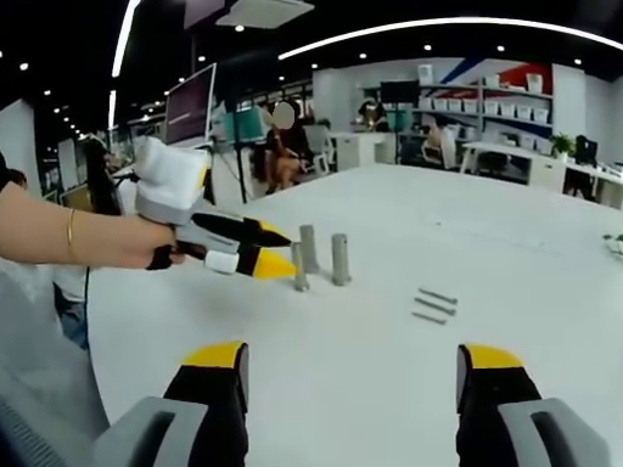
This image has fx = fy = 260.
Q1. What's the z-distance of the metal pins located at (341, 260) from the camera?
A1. 308 millimeters

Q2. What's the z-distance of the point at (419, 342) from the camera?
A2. 217 millimeters

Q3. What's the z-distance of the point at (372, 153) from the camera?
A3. 3641 millimeters

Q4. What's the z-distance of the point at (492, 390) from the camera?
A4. 75 millimeters

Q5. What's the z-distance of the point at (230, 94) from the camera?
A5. 1705 millimeters

